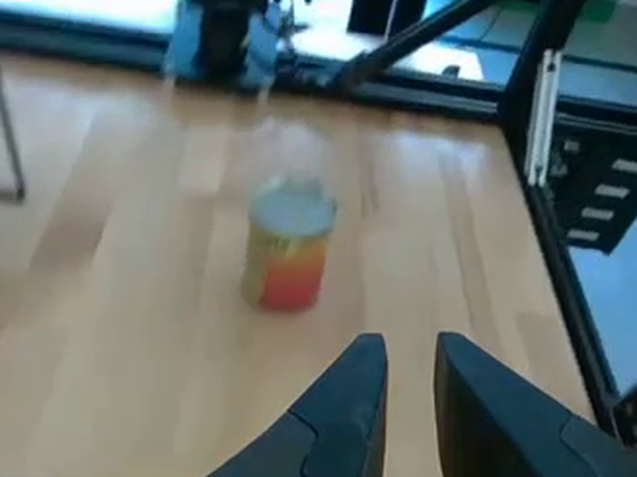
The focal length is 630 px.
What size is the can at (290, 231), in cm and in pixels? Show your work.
Physical size ~ 11.1 cm
Endpoints: (280, 310), (297, 179)
Apparent size = sqrt((297 - 280)**2 + (310 - 179)**2) = 132 px
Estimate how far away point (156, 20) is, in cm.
79.4
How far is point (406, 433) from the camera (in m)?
0.476
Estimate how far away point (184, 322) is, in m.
0.509
